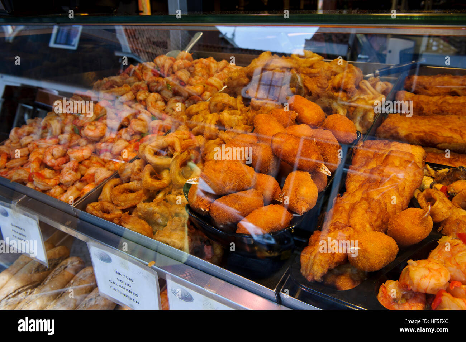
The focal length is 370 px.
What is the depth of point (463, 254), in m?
0.333
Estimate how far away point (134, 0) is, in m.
0.730
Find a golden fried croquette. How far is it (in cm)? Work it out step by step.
Position in the image: (226, 177)
Endpoints: (199, 179), (255, 175)
Apparent span = sqrt((255 - 199)^2 + (179 - 175)^2) = 56 px
Physical span: about 6.0 cm
Depth = focal length * physical span / apparent span = 370 * 6.0 / 56 = 39.6 cm
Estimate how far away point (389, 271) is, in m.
0.360
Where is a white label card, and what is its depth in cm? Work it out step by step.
Position in the image: (124, 278)
Endpoints: (87, 244), (161, 308)
Apparent span = sqrt((161 - 87)^2 + (308 - 244)^2) = 98 px
Physical span: about 11.9 cm
Depth = focal length * physical span / apparent span = 370 * 11.9 / 98 = 44.9 cm
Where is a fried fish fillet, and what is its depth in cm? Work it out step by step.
Position in the image: (366, 200)
Endpoints: (304, 276), (411, 146)
Apparent span = sqrt((411 - 304)^2 + (276 - 146)^2) = 168 px
Physical span: about 18.9 cm
Depth = focal length * physical span / apparent span = 370 * 18.9 / 168 = 41.6 cm
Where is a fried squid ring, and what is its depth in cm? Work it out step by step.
Position in the image: (161, 149)
Endpoints: (148, 163), (178, 138)
Apparent span = sqrt((178 - 148)^2 + (163 - 138)^2) = 39 px
Physical span: about 5.3 cm
Depth = focal length * physical span / apparent span = 370 * 5.3 / 39 = 50.3 cm
